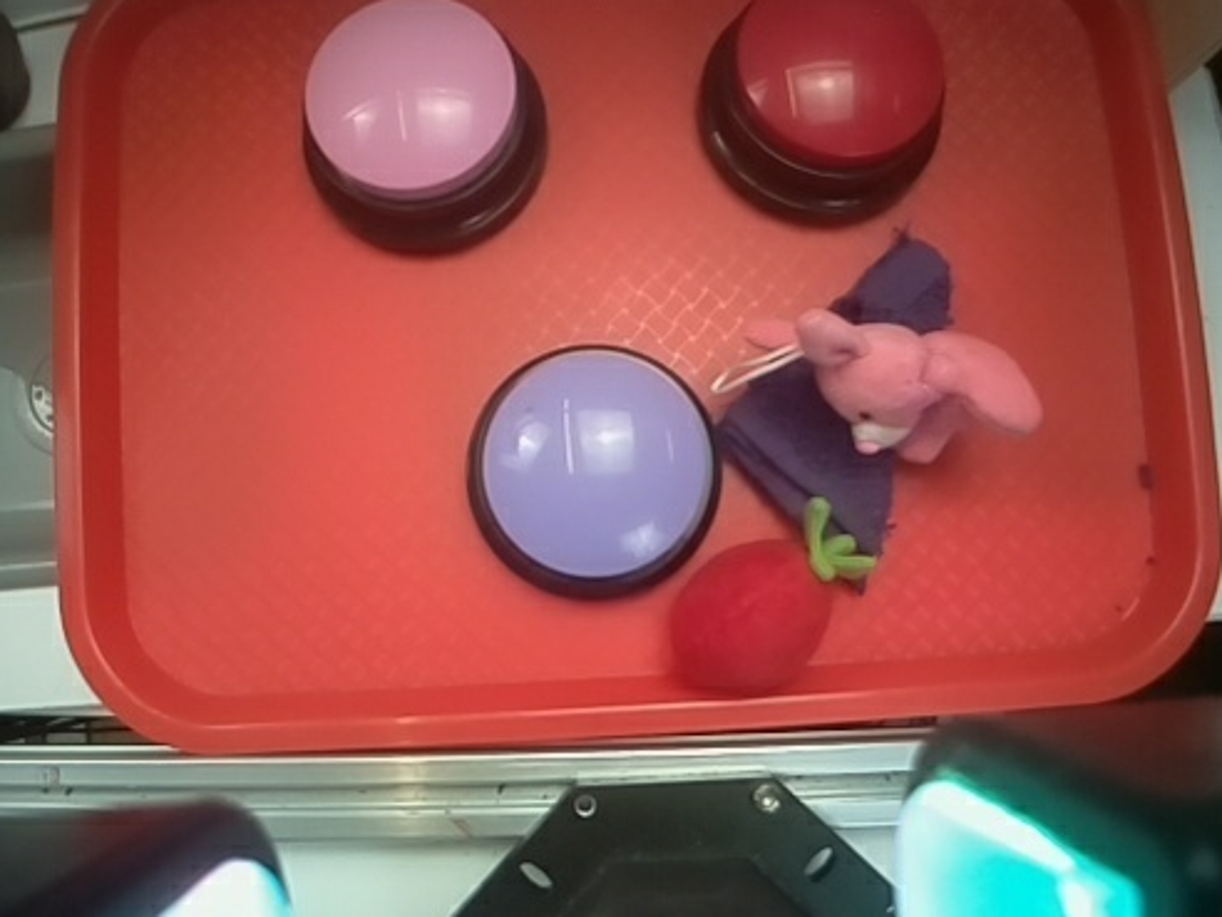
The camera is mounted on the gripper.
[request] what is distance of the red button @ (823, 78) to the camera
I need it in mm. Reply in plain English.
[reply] Looking through the camera, the red button @ (823, 78) is about 268 millimetres away.
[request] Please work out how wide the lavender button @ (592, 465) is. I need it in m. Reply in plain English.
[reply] The width of the lavender button @ (592, 465) is 0.079 metres.
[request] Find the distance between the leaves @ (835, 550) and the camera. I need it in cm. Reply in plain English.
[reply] Relative to the camera, the leaves @ (835, 550) sits at a depth of 25.6 centimetres.
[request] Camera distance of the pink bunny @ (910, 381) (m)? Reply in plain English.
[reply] The pink bunny @ (910, 381) sits 0.246 metres from the camera.
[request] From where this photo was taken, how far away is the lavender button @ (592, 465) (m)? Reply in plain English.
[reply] Seen from the camera, the lavender button @ (592, 465) lies at a depth of 0.256 metres.
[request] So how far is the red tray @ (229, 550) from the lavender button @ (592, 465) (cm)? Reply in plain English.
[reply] Going straight from the red tray @ (229, 550) to the lavender button @ (592, 465) covers 13.3 centimetres.
